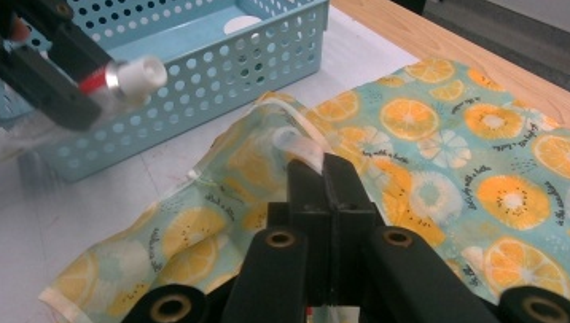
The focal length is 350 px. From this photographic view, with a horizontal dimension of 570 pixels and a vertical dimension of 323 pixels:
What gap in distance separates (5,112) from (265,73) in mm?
207

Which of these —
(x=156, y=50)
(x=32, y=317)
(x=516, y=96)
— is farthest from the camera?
(x=156, y=50)

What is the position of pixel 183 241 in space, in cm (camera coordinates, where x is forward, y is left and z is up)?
(22.7, 6.7, -5.2)

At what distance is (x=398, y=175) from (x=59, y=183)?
11.39 inches

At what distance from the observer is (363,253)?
7.6 centimetres

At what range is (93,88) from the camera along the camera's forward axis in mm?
161

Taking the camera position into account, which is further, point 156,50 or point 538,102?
point 156,50

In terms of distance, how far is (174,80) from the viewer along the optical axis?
28.0cm

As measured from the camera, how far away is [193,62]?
11.08 inches

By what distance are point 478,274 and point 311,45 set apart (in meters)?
0.243

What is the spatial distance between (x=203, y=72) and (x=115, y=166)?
0.382 feet

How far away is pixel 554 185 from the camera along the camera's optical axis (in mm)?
253

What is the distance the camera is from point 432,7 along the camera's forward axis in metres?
1.709

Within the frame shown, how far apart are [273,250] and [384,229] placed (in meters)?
0.026

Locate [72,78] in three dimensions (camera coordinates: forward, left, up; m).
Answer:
(0.173, 0.107, 0.042)

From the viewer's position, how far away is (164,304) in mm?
59

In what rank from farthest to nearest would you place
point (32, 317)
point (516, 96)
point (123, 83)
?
point (516, 96), point (32, 317), point (123, 83)

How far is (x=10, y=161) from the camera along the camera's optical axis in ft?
1.058

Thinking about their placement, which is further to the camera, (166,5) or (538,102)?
(166,5)

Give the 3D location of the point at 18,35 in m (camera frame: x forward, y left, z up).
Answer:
(0.196, 0.152, 0.072)

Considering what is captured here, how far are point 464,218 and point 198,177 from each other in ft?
0.628

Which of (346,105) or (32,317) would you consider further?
(346,105)

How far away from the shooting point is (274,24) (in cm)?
29.5
